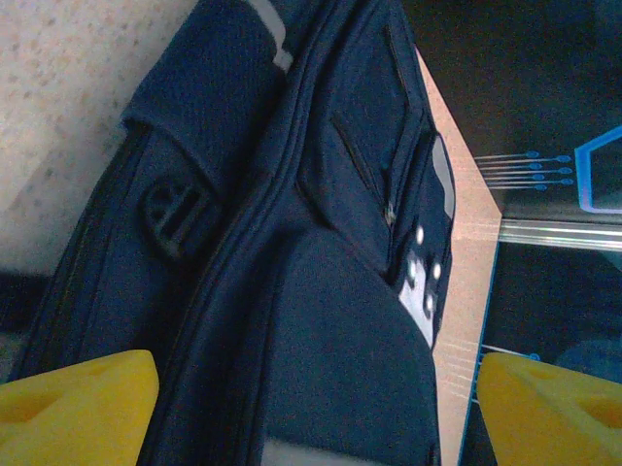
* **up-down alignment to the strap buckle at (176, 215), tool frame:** 1.2 centimeters up
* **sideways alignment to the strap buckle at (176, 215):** 5.5 centimeters left
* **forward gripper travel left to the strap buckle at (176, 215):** 6.5 centimeters
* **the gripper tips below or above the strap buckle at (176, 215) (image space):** below
